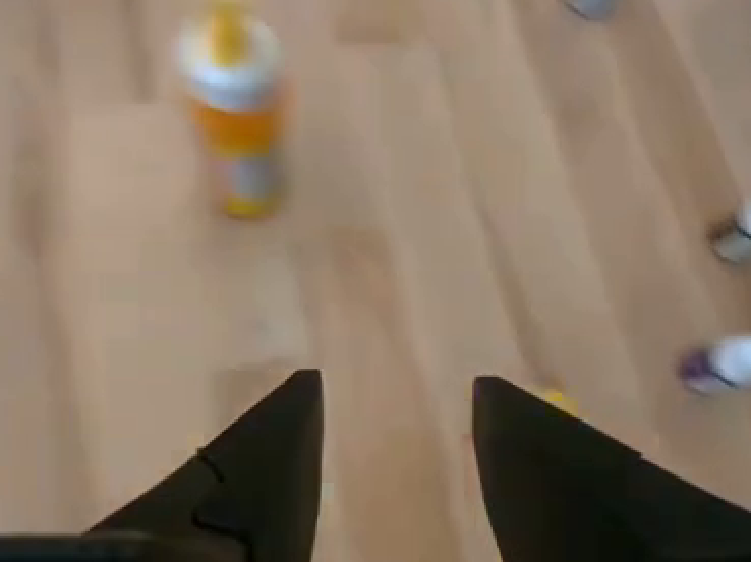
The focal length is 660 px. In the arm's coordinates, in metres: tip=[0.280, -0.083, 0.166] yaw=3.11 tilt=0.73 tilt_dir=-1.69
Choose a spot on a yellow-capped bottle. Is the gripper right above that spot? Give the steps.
Yellow-capped bottle: pixel (233, 106)
Where the gripper would land: (336, 484)
Gap right in the picture ~ -0.038 m
Gap up in the picture ~ 0.105 m
Picture right, in the arm's axes = (cos(yaw), sin(yaw)) = (cos(3.11), sin(3.11)) = (-1.000, 0.032)
Picture up, in the arm's axes = (-sin(yaw), cos(yaw)) = (-0.032, -1.000)
Move = gap right * picture right + gap up * picture up = -0.038 * (-1.000, 0.032) + 0.105 * (-0.032, -1.000) = (0.035, -0.106) m
Target = tip + move = (0.280, -0.083) + (0.035, -0.106) = (0.315, -0.189) m
Distance to move = sqrt(0.035**2 + (-0.106)**2) = 0.112 m
Lined up (within 0.02 m)? 0.112 >= 0.02, so no
